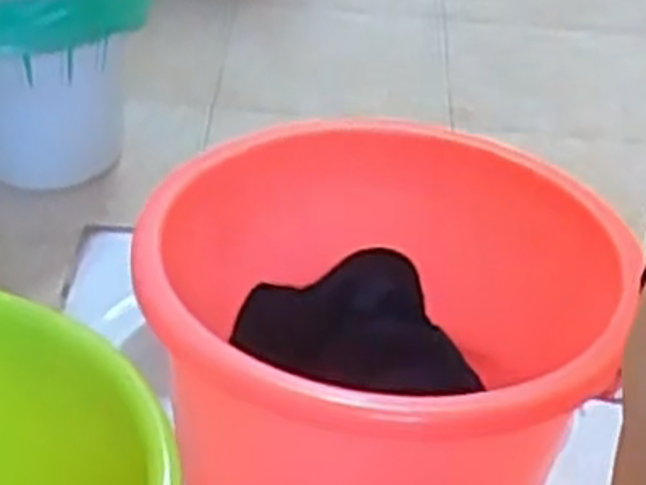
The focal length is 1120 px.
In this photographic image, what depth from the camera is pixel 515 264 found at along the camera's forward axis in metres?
0.853

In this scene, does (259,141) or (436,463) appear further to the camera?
(259,141)

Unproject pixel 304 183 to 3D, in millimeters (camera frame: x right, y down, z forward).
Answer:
(-13, -42, 819)

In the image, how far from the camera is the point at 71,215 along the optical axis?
1.189 m

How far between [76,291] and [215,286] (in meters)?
0.314

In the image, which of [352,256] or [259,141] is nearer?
[259,141]

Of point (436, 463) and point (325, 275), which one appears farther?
point (325, 275)

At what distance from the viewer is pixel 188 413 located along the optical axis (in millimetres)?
650

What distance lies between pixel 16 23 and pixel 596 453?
656mm

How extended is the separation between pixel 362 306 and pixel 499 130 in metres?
0.742

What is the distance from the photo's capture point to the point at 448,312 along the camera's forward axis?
0.885m

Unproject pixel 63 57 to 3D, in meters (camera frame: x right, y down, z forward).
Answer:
(-0.255, -0.180, 1.122)

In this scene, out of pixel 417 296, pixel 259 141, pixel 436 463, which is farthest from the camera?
pixel 417 296

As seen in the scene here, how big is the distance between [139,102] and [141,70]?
45 mm

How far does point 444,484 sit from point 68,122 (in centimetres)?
70.7

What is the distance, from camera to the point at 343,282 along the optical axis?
2.710ft

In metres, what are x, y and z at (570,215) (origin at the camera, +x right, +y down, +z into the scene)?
(0.175, -0.018, 0.802)

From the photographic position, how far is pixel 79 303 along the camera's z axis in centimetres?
109.3

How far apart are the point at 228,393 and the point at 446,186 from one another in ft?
0.912

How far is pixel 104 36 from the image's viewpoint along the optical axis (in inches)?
44.73

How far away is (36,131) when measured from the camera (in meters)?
1.174

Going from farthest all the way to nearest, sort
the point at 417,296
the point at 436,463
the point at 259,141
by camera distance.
the point at 417,296 > the point at 259,141 > the point at 436,463

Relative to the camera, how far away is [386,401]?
58.2 cm
